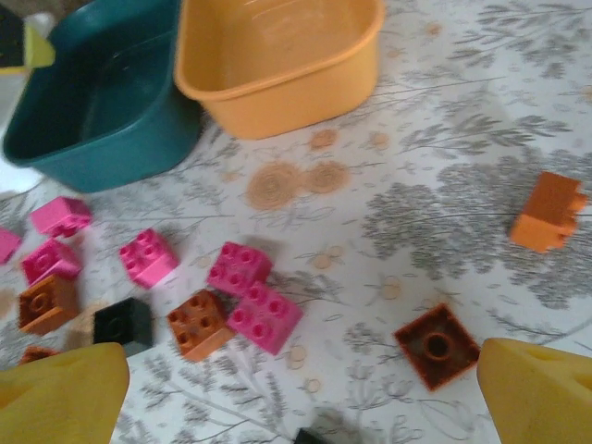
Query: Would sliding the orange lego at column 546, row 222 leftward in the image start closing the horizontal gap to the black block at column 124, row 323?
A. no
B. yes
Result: B.
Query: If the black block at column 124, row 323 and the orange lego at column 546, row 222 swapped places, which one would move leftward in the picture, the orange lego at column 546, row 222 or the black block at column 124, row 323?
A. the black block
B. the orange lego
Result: B.
